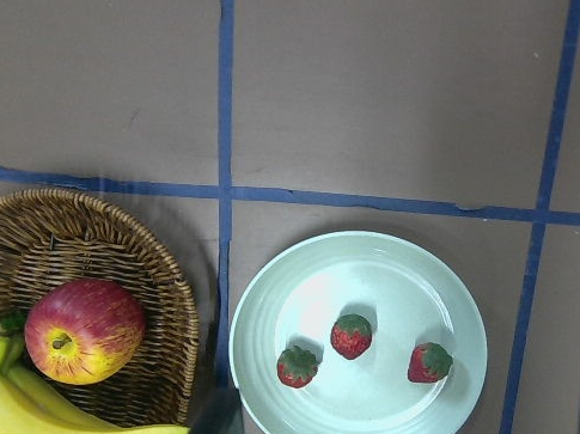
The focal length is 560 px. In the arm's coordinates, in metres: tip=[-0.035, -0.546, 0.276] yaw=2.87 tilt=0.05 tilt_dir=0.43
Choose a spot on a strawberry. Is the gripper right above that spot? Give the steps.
Strawberry: pixel (350, 331)
Spot straight below the gripper: (405, 230)
Error right in the image ≈ -0.041 m
Error up in the image ≈ -0.070 m
Image right, in the arm's axes = (cos(yaw), sin(yaw)) = (cos(2.87), sin(2.87)) = (-0.963, 0.268)
Image up, in the arm's axes = (-sin(yaw), cos(yaw)) = (-0.268, -0.963)
Move = error right × image right + error up × image up = -0.041 × (-0.963, 0.268) + (-0.070) × (-0.268, -0.963) = (0.058, 0.056) m
Goal = tip + move = (-0.035, -0.546) + (0.058, 0.056) = (0.023, -0.490) m
Distance to move = √(0.058² + 0.056²) = 0.081 m
Lined up (within 0.02 m)? 0.081 ≥ 0.02, so no
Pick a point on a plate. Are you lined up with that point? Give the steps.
Plate: pixel (361, 417)
Spot straight below the gripper: (405, 230)
Error right in the image ≈ -0.037 m
Error up in the image ≈ -0.156 m
Image right, in the arm's axes = (cos(yaw), sin(yaw)) = (cos(2.87), sin(2.87)) = (-0.963, 0.268)
Image up, in the arm's axes = (-sin(yaw), cos(yaw)) = (-0.268, -0.963)
Move = error right × image right + error up × image up = -0.037 × (-0.963, 0.268) + (-0.156) × (-0.268, -0.963) = (0.077, 0.140) m
Goal = tip + move = (-0.035, -0.546) + (0.077, 0.140) = (0.042, -0.406) m
Distance to move = √(0.077² + 0.140²) = 0.160 m
Lined up (within 0.02 m)? 0.160 ≥ 0.02, so no
